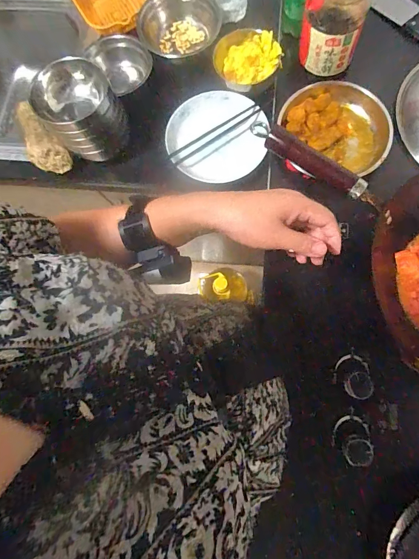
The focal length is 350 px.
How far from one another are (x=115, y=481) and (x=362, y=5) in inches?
28.15

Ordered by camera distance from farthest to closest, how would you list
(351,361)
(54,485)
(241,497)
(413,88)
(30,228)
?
(413,88) > (351,361) > (30,228) > (241,497) > (54,485)

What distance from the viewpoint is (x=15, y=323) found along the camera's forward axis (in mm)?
213

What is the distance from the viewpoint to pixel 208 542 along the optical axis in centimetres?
19.0

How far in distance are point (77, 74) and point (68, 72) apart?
0.016 m

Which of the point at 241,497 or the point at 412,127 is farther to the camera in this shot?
the point at 412,127

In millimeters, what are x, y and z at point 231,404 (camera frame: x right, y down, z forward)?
(25, 116, 336)

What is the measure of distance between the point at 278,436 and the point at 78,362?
0.251 m

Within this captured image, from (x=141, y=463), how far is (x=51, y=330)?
96 mm

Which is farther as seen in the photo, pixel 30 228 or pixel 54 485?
pixel 30 228

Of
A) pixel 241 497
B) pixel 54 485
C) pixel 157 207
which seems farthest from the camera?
pixel 157 207

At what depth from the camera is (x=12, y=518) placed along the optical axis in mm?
165

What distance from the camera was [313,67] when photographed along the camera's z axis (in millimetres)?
630

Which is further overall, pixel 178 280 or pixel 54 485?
pixel 178 280

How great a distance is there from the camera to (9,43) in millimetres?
933

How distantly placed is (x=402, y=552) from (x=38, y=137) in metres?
0.902

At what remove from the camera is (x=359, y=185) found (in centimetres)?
42.8

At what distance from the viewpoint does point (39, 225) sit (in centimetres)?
33.1

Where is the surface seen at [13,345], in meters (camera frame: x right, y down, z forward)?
(-0.106, 0.035, 0.209)

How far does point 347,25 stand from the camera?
54.3 centimetres

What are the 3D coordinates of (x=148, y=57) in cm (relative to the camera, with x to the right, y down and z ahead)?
(-12.3, -47.2, 71.4)

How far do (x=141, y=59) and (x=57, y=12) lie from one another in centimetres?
30.0

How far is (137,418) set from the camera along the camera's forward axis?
0.228 m
